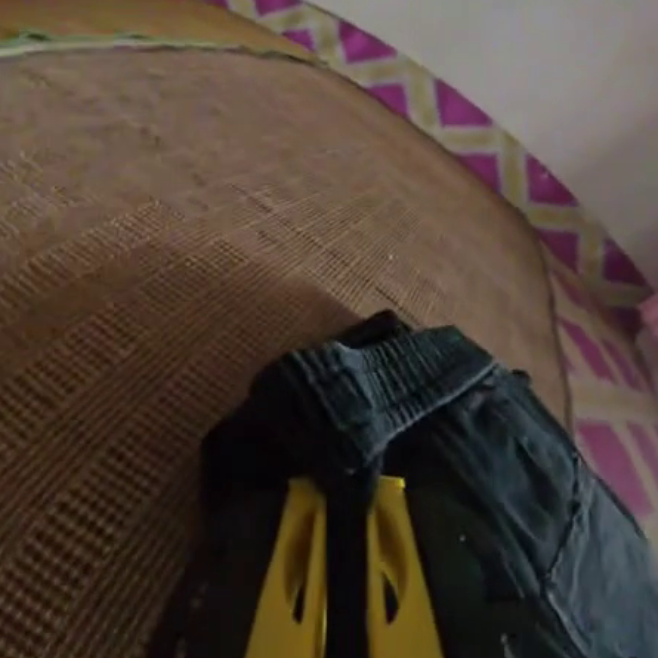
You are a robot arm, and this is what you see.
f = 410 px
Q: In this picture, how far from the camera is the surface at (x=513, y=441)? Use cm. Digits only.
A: 31.2
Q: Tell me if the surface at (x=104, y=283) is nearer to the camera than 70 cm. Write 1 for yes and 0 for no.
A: 1
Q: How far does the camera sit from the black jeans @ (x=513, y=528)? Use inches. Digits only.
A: 9.6
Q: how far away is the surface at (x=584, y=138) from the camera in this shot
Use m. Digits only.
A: 1.492
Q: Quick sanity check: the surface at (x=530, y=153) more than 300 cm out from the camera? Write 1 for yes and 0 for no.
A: 0
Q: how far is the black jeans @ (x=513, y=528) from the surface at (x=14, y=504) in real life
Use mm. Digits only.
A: 316
